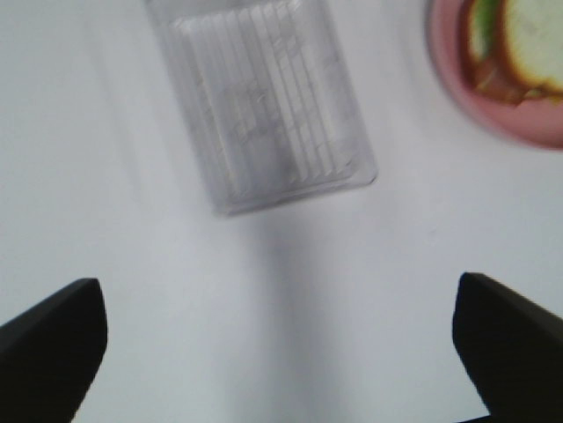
The gap between the jaw tips and the plate at x=534, y=122 is about 36.9 centimeters.
Measured at the fingertips, my distance to the bread slice at x=530, y=24 is 37.6 centimeters.
